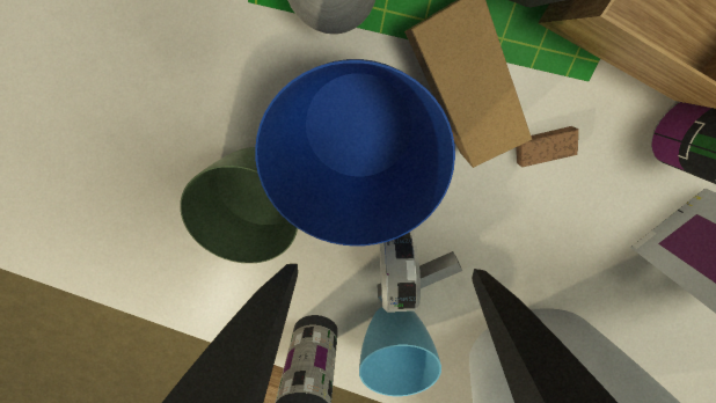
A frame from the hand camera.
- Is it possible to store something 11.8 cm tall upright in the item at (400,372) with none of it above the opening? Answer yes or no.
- No.
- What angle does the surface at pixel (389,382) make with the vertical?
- 6°.
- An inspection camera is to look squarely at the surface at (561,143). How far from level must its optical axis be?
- 90°.
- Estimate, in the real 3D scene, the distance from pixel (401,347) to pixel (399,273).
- 19.8 cm.
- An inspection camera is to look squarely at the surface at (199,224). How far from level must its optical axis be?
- 2°.
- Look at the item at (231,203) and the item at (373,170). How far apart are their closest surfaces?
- 0.7 cm.
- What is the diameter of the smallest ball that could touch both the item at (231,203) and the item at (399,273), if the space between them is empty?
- 7.8 cm.
